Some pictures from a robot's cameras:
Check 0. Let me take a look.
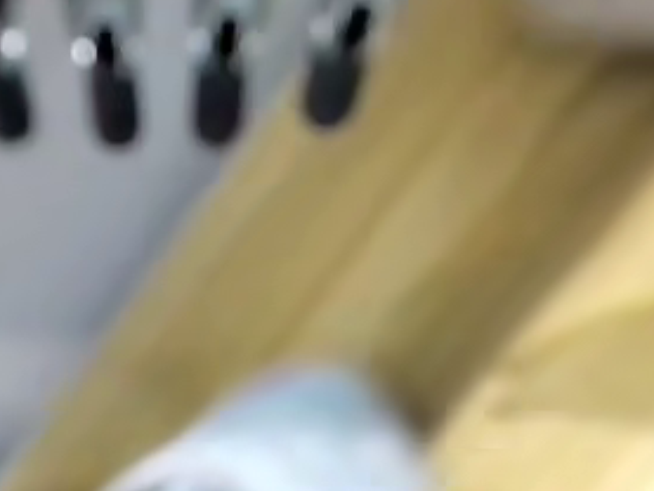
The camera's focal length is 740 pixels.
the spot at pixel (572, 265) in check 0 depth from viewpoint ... 0.242 metres.
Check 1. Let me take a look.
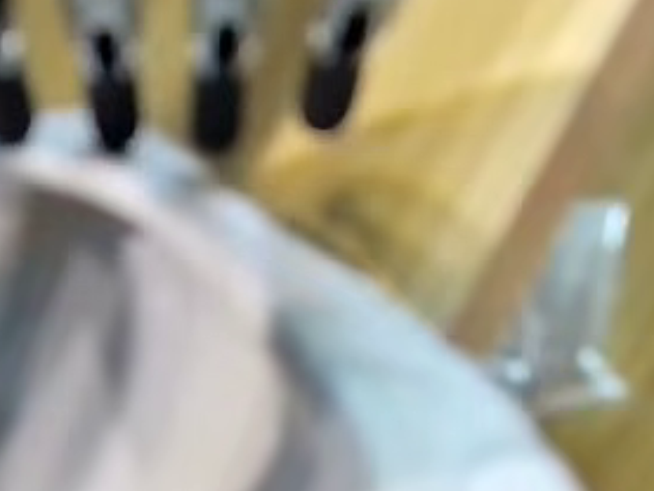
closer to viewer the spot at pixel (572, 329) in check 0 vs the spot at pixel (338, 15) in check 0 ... The spot at pixel (338, 15) in check 0.
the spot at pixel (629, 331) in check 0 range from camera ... 0.211 metres.
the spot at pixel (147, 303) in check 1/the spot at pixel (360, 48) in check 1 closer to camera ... The spot at pixel (360, 48) in check 1.
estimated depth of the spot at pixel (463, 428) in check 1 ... 0.133 metres.
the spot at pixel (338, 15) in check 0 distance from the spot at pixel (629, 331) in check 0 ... 0.122 metres.
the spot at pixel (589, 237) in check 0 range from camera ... 0.242 metres.
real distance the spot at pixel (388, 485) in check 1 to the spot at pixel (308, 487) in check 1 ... 0.036 metres.
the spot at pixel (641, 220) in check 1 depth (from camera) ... 0.402 metres.
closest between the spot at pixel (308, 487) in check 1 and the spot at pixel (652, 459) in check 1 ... The spot at pixel (308, 487) in check 1.
